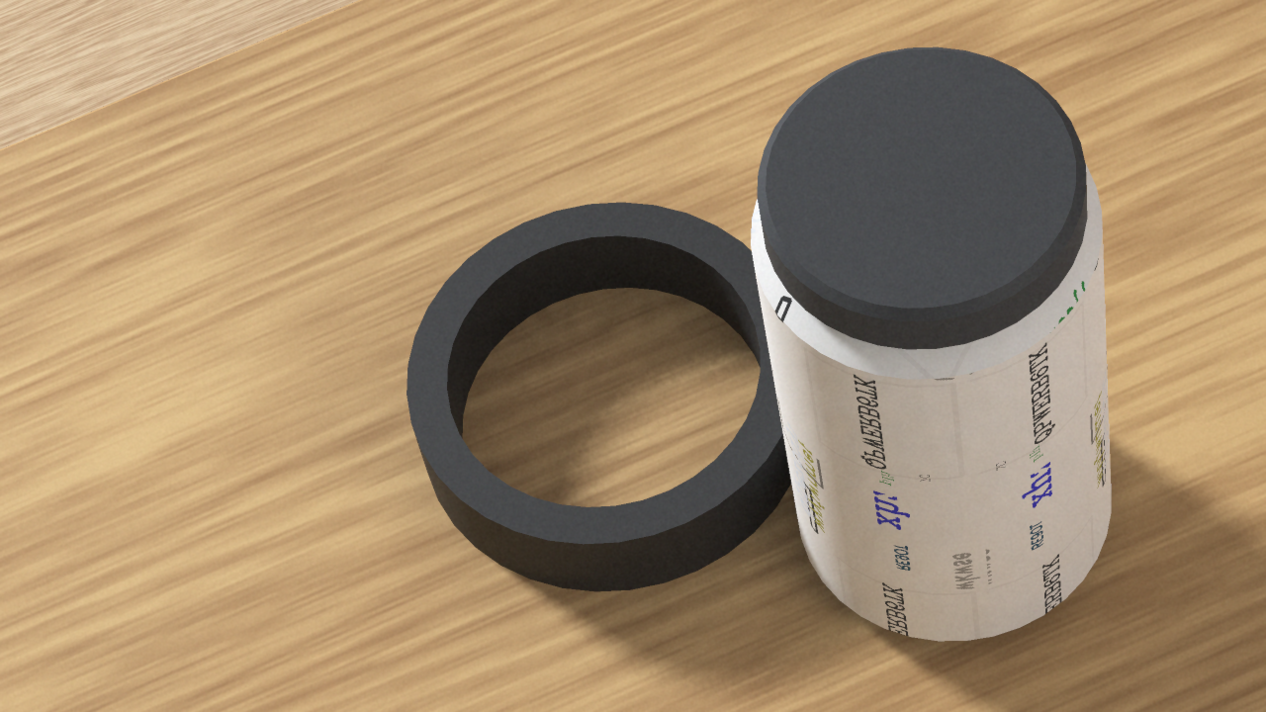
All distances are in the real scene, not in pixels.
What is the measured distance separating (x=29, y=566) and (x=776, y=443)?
188 millimetres

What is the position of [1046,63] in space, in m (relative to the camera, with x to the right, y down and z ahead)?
(0.106, -0.075, 1.015)

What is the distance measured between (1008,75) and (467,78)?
0.761 ft

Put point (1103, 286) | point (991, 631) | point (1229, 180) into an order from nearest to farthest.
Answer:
point (1103, 286) → point (991, 631) → point (1229, 180)

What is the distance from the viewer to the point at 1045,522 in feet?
2.924

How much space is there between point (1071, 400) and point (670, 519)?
4.59 inches

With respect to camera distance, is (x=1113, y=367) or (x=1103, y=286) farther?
(x=1113, y=367)

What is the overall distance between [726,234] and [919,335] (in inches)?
6.34

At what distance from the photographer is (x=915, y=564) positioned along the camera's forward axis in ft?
2.938

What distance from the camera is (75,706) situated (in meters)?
0.951

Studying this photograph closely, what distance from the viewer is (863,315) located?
0.814 meters

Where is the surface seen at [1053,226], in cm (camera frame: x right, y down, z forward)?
(8.6, -2.7, 81.6)

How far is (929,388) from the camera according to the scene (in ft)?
2.715

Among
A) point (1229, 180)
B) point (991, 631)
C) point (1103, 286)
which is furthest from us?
point (1229, 180)

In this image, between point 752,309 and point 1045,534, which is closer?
point 1045,534

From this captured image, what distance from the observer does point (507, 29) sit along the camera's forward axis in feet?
3.414

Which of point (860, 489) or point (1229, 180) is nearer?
point (860, 489)

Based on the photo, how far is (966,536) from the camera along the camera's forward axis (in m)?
0.883

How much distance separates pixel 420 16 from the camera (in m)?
1.046

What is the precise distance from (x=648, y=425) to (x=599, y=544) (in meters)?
0.052

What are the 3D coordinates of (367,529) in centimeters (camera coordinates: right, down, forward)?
(-6.5, 4.2, 96.7)

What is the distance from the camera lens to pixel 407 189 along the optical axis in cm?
101.8

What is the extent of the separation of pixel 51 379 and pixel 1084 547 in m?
0.267
